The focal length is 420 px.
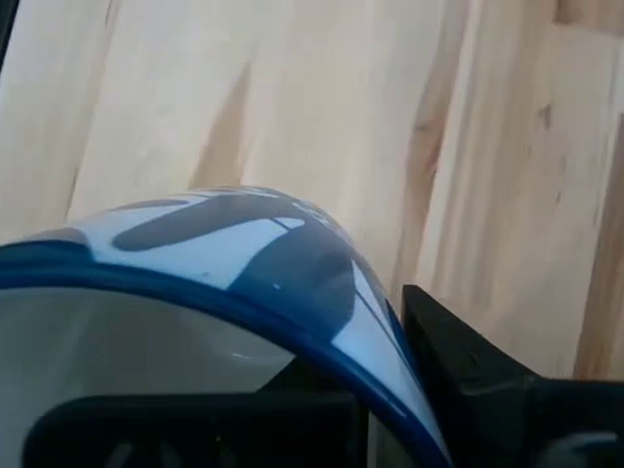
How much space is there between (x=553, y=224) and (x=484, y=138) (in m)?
0.056

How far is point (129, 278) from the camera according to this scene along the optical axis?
5.4 cm

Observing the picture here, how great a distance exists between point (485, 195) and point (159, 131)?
168 millimetres

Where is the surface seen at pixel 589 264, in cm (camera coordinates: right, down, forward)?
(14.0, 1.5, 20.1)

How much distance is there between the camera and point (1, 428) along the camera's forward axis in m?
0.092

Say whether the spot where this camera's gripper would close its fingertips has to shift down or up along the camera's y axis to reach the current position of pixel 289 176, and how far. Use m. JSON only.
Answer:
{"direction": "up", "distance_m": 0.048}

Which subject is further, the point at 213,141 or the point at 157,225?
the point at 213,141

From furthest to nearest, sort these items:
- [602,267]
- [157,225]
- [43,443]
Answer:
[602,267]
[157,225]
[43,443]

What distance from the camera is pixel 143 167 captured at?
0.218 meters

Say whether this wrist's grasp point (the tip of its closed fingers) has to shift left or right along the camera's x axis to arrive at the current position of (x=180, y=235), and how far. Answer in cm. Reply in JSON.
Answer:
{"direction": "left", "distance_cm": 4.0}

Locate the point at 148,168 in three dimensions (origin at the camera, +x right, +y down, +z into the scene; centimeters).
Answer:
(-8.2, -3.3, 21.8)

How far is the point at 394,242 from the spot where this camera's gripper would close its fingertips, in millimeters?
104

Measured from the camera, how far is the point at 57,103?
22.2 centimetres

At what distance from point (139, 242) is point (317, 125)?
162 millimetres

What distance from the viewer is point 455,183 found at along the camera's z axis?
208mm

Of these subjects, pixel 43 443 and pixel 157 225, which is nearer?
pixel 43 443

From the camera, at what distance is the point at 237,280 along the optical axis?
0.059 m

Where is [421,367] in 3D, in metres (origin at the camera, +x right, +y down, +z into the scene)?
(0.020, 0.024, 0.074)

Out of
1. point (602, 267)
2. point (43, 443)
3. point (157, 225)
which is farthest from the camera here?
point (602, 267)

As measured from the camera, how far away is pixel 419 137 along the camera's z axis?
0.210 m

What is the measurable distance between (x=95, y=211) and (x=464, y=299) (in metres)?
0.190

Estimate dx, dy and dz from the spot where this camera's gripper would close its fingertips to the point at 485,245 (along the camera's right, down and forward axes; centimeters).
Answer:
(6.9, -1.3, 9.7)

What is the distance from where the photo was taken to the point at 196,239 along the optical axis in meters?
0.070

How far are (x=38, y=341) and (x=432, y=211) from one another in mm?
168

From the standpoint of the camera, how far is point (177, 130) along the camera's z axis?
218 mm

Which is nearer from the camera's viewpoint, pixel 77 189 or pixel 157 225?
pixel 157 225

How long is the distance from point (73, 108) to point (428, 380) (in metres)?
0.225
